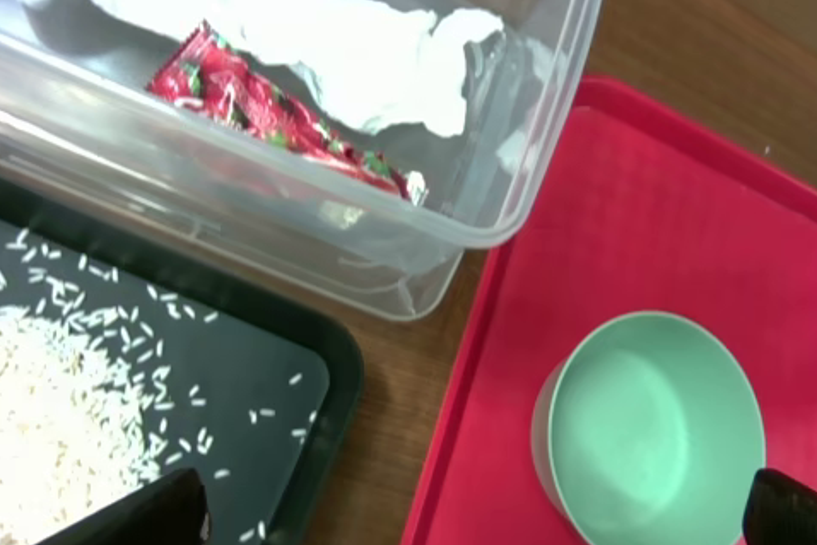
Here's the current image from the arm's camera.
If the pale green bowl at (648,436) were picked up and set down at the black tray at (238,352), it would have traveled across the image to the left.
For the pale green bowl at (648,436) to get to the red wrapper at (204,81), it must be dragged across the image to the left.
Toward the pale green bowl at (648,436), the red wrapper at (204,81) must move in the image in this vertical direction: down.
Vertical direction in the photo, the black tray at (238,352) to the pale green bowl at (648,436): down.
